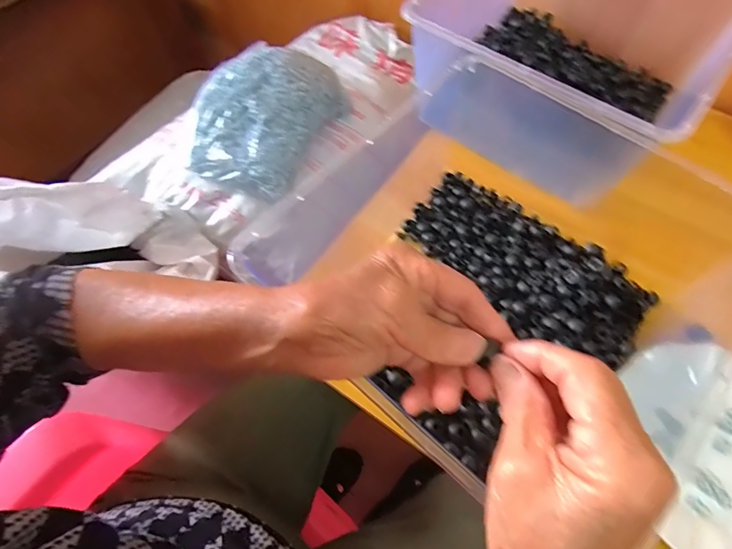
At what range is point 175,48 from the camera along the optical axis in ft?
3.332

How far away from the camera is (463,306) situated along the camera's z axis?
23.0 centimetres

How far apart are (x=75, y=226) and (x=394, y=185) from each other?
17.30 inches

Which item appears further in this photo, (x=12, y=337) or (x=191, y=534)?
(x=191, y=534)

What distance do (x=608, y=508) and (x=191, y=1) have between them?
1226 mm

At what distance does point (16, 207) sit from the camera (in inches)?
19.97

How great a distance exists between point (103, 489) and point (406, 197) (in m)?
0.438

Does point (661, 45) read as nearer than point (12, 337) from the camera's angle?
No

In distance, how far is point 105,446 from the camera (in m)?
0.403

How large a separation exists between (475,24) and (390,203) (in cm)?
28.5

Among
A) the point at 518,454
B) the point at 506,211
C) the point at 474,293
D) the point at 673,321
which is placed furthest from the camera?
the point at 506,211

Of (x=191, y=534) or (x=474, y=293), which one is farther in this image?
(x=191, y=534)

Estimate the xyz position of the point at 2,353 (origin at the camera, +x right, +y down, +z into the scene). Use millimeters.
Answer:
(-203, 44, 232)

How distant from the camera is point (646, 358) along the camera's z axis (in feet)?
1.256

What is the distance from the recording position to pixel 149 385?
65.5 cm

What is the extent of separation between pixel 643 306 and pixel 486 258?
6.10 inches

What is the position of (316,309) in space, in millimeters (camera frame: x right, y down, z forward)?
(-25, 18, 210)

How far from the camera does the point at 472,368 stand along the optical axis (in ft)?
0.724

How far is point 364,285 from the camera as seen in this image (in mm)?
215

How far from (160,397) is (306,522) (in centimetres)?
33.5

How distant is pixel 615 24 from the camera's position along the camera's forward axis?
557 millimetres

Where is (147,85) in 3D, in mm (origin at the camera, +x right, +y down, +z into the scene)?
(-538, -464, 1021)

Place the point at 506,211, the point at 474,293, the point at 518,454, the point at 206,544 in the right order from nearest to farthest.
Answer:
the point at 518,454, the point at 474,293, the point at 206,544, the point at 506,211
